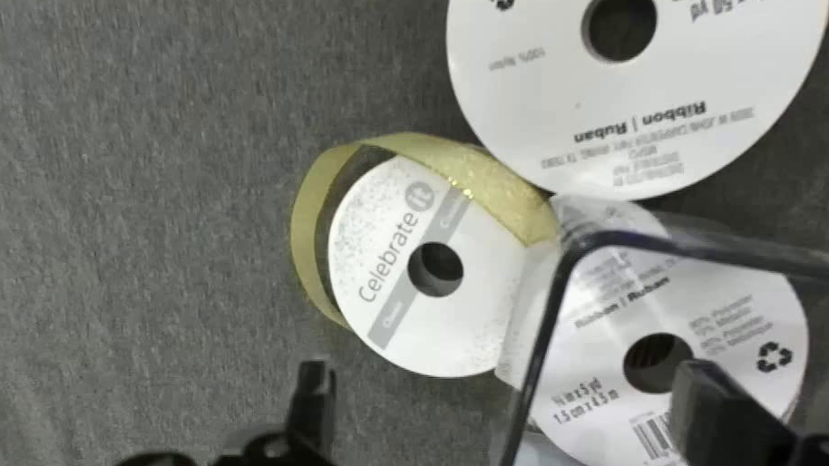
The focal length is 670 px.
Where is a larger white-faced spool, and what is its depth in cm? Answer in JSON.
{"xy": [527, 95], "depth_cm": 20.8}
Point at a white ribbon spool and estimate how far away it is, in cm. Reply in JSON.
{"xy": [744, 315], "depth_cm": 19.6}
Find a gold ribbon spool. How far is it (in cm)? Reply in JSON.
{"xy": [391, 232], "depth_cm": 24.3}
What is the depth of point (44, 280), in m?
0.351
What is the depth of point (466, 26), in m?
0.208
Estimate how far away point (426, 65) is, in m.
0.240
